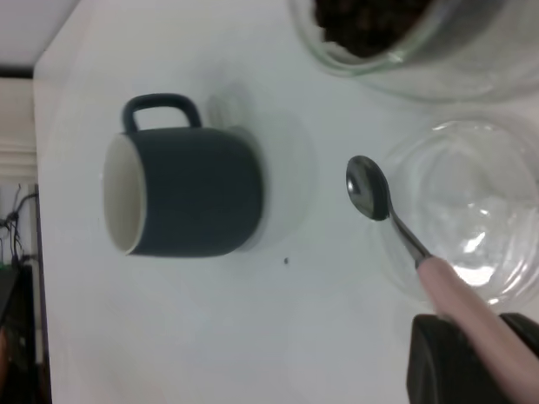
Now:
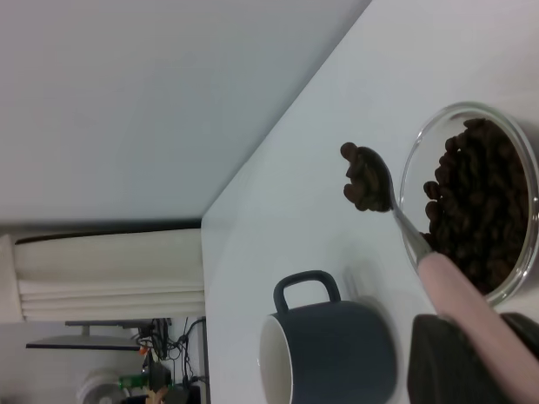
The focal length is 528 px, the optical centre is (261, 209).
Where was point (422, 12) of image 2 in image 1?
out of view
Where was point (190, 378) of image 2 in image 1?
[21, 257]
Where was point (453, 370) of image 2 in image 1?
on the gripper
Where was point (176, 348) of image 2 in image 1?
[4, 227]
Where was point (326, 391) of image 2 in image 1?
[183, 218]
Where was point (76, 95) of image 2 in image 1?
out of view
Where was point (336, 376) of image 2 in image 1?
[195, 202]
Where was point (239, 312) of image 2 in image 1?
[79, 170]
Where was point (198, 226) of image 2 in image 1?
[30, 76]
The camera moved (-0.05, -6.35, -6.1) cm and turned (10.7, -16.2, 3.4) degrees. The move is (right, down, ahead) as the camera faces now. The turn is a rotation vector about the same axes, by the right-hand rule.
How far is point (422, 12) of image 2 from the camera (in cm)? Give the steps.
Same point in image 1: out of view, so can't triangulate
Estimated depth ~ 37.3 cm
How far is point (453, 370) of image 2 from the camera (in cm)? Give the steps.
Same point in image 1: it moves with the camera, so can't triangulate
Estimated depth ~ 9.8 cm
